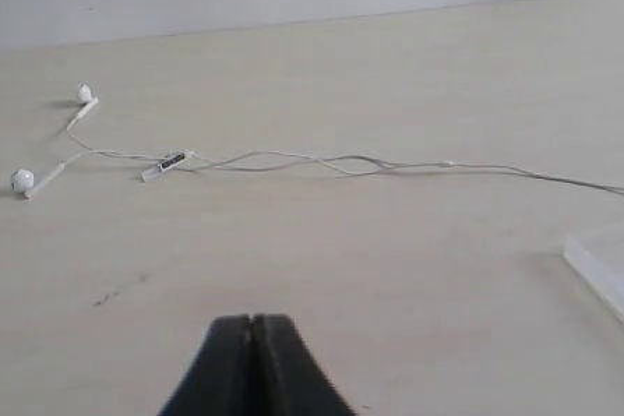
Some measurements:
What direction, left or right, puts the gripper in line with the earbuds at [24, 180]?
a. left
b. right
a

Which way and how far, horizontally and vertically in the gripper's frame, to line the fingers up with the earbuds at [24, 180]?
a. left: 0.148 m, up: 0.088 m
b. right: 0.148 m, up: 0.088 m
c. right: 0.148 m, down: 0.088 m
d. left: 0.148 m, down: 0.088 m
d

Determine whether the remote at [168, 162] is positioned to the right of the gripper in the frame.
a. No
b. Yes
a

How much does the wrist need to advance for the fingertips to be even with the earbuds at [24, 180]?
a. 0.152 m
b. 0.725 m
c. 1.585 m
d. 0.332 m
d

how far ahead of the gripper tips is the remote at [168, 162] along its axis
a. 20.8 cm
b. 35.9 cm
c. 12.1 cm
b

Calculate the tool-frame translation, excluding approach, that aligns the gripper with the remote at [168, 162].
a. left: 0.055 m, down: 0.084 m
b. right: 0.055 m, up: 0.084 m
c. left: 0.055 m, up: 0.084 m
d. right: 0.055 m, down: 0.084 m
a

